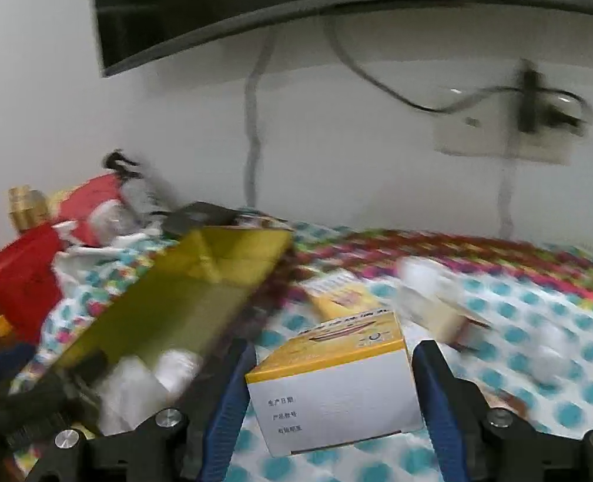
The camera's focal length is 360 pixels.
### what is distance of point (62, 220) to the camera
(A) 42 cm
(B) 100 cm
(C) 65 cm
(C) 65 cm

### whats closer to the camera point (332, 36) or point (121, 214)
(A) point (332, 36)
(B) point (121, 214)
(A) point (332, 36)

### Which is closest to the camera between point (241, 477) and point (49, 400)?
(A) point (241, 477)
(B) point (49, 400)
(B) point (49, 400)

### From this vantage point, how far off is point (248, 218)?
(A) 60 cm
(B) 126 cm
(A) 60 cm

